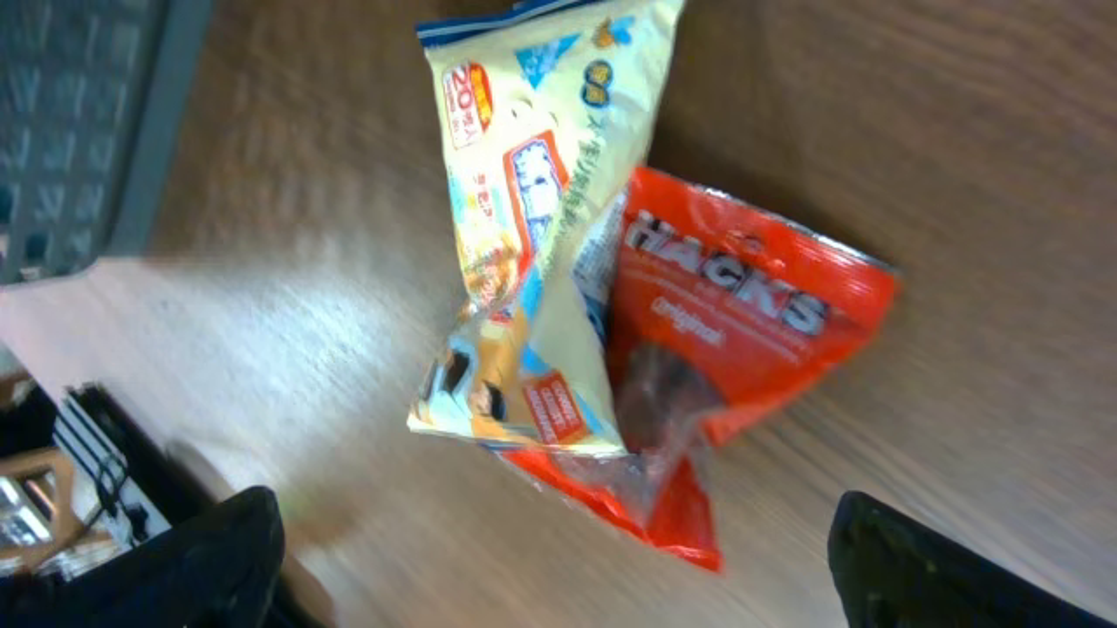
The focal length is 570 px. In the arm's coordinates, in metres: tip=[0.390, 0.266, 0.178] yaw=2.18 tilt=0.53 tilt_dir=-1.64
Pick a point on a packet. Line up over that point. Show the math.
Packet: at (751, 302)
Going straight down, the gripper lands at: (702, 370)
Error right in the image ≈ 0.015 m
Error up in the image ≈ 0.025 m
Image right, in the arm's axes = (cos(yaw), sin(yaw)) = (cos(2.18), sin(2.18)) = (-0.572, 0.820)
Image up, in the arm's axes = (-sin(yaw), cos(yaw)) = (-0.820, -0.572)
Move = error right × image right + error up × image up = 0.015 × (-0.572, 0.820) + 0.025 × (-0.820, -0.572) = (-0.029, -0.002) m
Goal = tip + move = (0.390, 0.266) + (-0.029, -0.002) = (0.361, 0.264) m
Length of the move = √((-0.029)² + (-0.002)²) = 0.029 m
Lined up already (within 0.02 m)? 0.029 ≥ 0.02, so no
